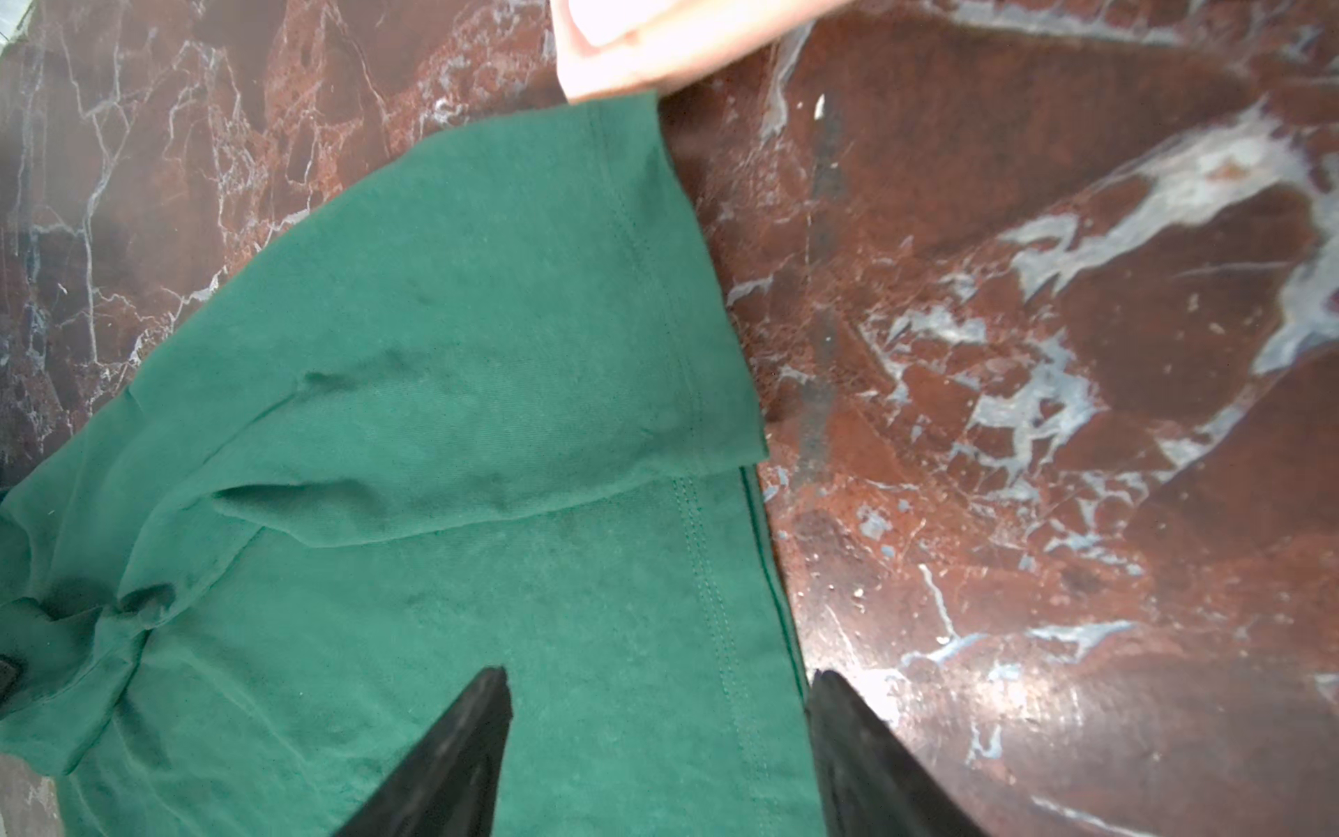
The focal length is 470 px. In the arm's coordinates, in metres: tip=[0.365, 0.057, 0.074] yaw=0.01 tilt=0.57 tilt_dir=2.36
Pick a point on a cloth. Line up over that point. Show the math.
Cloth: pixel (415, 475)
Going straight down, the gripper lands at: (727, 574)
Gap right in the picture ~ -0.129 m
Gap up in the picture ~ 0.023 m
Picture right, in the arm's axes = (cos(yaw), sin(yaw)) = (cos(0.01), sin(0.01)) = (1.000, 0.010)
Picture up, in the arm's axes = (-sin(yaw), cos(yaw)) = (-0.010, 1.000)
Move = gap right * picture right + gap up * picture up = -0.129 * (1.000, 0.010) + 0.023 * (-0.010, 1.000) = (-0.129, 0.022) m
New position = tip + move = (0.365, 0.057) + (-0.129, 0.022) = (0.236, 0.079) m
Distance to move = sqrt((-0.129)**2 + 0.022**2) = 0.131 m
Lined up to begin with (within 0.02 m)? 0.131 >= 0.02, so no
